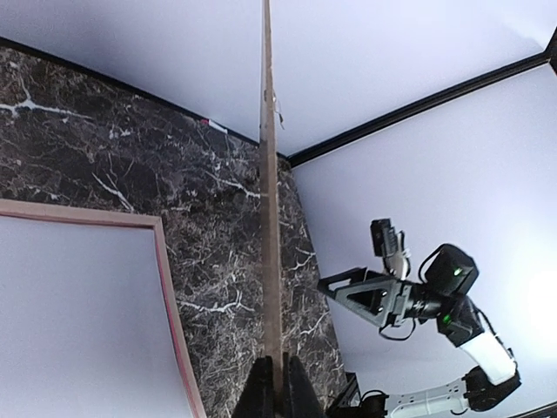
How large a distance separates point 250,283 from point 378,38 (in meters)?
0.55

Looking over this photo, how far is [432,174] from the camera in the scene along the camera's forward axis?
30.53 inches

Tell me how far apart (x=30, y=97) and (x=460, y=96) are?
3.323 ft

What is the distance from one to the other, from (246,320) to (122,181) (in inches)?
12.41

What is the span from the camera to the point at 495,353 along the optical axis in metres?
0.39

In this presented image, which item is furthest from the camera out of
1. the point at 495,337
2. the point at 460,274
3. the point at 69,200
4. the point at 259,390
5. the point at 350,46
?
the point at 350,46

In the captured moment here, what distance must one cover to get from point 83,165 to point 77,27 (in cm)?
20.4

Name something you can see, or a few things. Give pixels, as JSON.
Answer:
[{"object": "board", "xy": [271, 219]}]

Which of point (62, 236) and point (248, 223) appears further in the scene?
point (248, 223)

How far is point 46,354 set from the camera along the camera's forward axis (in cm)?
21.8

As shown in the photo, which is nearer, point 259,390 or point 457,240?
point 259,390

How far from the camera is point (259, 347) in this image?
1.671 feet

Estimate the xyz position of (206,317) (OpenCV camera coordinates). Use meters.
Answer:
(-0.099, 0.165, 0.433)

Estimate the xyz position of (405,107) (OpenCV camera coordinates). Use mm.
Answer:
(406, -310, 806)

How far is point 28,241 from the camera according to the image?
24.3cm

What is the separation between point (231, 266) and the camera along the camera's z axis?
0.53 meters

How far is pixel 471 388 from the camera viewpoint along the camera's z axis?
0.45m

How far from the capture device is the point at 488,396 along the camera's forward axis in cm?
39.9
